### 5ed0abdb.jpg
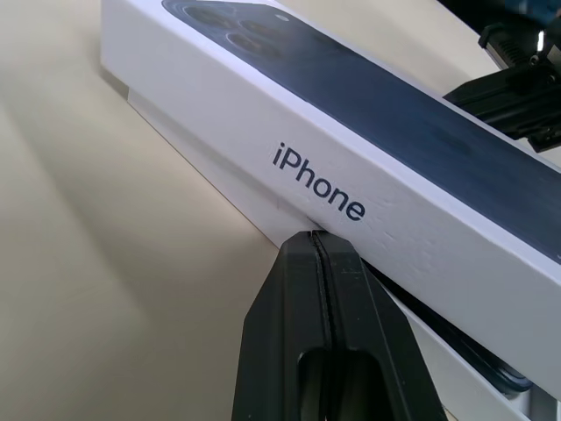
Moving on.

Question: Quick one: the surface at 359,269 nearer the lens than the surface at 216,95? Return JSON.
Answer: {"estimate": true}

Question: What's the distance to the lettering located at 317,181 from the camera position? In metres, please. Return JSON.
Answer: {"estimate_m": 0.088}

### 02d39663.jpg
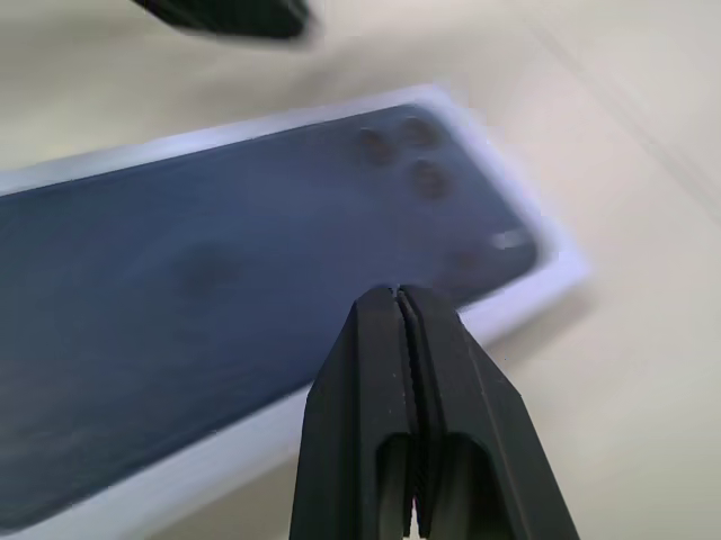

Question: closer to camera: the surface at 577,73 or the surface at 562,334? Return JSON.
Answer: {"estimate": "surface at 562,334"}

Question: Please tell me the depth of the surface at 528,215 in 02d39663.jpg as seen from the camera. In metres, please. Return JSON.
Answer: {"estimate_m": 0.154}

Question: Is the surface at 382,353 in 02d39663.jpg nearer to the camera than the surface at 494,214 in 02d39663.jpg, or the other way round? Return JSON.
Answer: {"estimate": "surface at 382,353 in 02d39663.jpg"}

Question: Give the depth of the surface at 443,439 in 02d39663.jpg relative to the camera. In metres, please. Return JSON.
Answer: {"estimate_m": 0.058}

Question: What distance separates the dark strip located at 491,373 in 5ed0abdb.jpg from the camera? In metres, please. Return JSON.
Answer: {"estimate_m": 0.086}

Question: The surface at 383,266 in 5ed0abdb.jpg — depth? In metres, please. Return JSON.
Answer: {"estimate_m": 0.083}

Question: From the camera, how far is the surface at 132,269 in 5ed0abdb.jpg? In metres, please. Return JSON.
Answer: {"estimate_m": 0.091}

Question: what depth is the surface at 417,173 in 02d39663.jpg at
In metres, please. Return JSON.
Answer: {"estimate_m": 0.137}

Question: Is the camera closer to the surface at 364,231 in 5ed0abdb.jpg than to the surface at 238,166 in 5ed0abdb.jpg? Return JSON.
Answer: {"estimate": true}

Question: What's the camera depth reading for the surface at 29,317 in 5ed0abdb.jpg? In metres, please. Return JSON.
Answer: {"estimate_m": 0.077}

